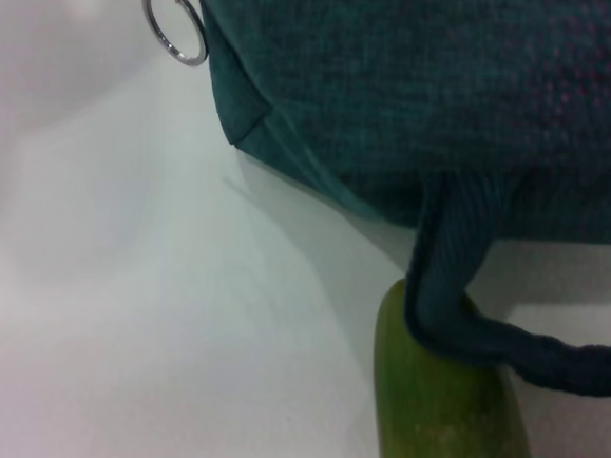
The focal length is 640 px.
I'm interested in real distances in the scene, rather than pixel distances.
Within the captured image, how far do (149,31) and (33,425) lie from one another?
17.0 centimetres

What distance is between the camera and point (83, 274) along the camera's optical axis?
23.6 cm

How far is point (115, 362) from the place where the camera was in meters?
0.22

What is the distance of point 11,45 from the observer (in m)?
0.28

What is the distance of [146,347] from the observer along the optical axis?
0.740 feet

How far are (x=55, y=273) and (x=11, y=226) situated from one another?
27 millimetres

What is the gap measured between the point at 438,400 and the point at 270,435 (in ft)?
0.22

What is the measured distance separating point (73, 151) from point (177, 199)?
4.7cm

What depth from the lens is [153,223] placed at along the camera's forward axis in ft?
0.81

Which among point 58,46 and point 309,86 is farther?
point 58,46

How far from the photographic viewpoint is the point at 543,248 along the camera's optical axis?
24.3cm

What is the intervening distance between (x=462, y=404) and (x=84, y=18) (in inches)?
9.06

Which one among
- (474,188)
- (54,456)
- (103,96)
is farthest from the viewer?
(103,96)

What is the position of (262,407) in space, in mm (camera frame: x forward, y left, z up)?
(218, 15, -61)

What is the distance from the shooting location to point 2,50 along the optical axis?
279 mm

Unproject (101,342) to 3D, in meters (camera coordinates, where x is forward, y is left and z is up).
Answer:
(0.226, 0.071, -0.040)

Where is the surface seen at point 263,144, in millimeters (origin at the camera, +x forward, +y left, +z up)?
(223, 15, 30)

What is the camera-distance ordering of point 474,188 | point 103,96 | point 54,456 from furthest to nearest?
point 103,96, point 54,456, point 474,188

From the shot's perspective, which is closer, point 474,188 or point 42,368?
point 474,188

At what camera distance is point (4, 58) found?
0.907 feet

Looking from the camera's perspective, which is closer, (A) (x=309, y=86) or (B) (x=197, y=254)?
(A) (x=309, y=86)

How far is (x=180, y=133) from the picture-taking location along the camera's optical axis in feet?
0.86

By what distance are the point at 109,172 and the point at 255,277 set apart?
0.240ft
